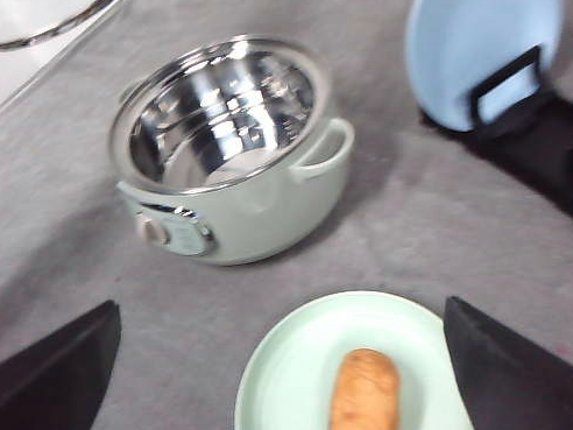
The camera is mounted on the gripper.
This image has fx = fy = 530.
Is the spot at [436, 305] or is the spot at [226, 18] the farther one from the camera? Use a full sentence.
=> Seen from the camera, of the spot at [436, 305] and the spot at [226, 18] the further one is the spot at [226, 18].
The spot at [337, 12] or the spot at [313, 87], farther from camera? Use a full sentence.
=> Between the spot at [313, 87] and the spot at [337, 12], the one that lies farther from the camera is the spot at [337, 12].
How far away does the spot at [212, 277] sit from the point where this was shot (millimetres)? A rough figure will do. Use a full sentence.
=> The spot at [212, 277] has a depth from the camera of 573 millimeters.
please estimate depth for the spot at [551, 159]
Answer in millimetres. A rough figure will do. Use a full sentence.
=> The depth of the spot at [551, 159] is 552 millimeters.
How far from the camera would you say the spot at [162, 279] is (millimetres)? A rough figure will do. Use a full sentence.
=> The camera sees the spot at [162, 279] at a depth of 589 millimeters.
